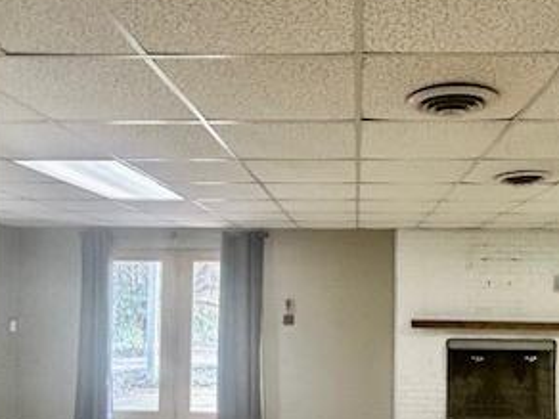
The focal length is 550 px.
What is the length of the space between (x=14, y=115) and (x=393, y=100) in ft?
4.95

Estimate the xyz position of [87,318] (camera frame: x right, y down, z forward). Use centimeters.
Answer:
(-215, 128, 645)

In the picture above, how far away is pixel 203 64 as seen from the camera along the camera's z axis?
1.77 meters

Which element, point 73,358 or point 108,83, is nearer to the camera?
point 108,83

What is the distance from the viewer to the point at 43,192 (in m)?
4.25

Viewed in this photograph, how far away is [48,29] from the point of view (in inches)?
63.3

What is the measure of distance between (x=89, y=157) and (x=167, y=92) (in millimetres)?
1183

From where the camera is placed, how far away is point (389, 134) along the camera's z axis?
2.41m

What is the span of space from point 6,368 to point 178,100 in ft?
18.6

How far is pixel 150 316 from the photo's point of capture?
669 cm

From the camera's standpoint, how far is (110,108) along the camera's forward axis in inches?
88.0

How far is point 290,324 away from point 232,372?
0.83m

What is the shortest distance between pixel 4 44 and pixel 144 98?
0.50 m

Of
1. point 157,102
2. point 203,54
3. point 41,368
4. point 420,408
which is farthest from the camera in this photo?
point 41,368

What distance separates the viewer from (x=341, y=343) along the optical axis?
611 centimetres

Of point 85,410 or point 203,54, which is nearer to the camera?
point 203,54

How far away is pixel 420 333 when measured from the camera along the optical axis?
581 centimetres

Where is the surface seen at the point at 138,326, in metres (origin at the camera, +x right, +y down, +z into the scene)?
(-1.64, 1.43, 6.67)

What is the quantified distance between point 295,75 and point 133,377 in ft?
18.6

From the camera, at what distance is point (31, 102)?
2.22 metres

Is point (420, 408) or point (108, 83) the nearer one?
point (108, 83)

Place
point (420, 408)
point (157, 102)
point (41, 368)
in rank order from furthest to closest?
point (41, 368), point (420, 408), point (157, 102)

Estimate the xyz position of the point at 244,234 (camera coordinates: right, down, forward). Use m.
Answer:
(-0.37, 0.32, 6.31)
